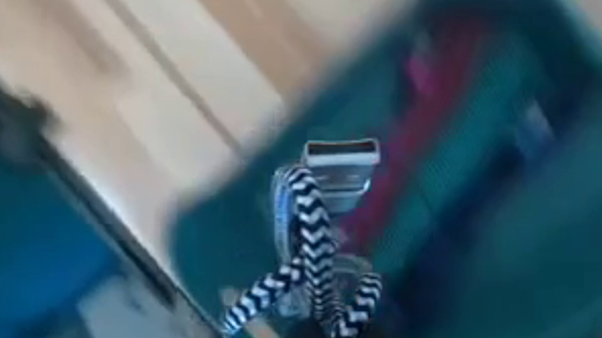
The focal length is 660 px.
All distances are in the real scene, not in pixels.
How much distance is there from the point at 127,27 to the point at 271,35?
3.53 inches

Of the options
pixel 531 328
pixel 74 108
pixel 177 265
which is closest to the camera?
pixel 531 328

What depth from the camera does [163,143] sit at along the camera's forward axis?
0.390 metres

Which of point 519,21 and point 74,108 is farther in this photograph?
point 74,108

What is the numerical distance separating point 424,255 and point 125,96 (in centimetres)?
19.9

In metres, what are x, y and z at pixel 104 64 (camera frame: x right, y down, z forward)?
(-0.115, -0.061, 0.391)

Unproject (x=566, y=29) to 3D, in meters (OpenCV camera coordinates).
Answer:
(0.110, -0.057, 0.287)

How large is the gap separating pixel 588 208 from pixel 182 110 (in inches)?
8.54

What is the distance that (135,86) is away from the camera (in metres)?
0.387

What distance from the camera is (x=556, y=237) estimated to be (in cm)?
29.7

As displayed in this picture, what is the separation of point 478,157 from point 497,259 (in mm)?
48

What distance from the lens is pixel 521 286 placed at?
30.2 centimetres

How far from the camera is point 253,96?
14.13 inches

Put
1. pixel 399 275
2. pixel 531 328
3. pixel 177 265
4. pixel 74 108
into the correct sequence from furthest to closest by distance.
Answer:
pixel 74 108 > pixel 177 265 > pixel 399 275 > pixel 531 328

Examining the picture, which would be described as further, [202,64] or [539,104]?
[202,64]

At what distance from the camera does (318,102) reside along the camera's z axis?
30.5cm

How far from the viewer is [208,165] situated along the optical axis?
38.1 centimetres

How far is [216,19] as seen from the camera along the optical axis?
14.00 inches

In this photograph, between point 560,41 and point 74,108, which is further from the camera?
point 74,108

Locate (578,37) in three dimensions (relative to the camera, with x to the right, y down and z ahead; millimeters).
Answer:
(115, -54, 286)

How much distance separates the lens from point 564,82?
0.290m

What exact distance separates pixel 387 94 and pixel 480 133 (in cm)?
4.4

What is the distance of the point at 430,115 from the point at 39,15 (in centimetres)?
24.7
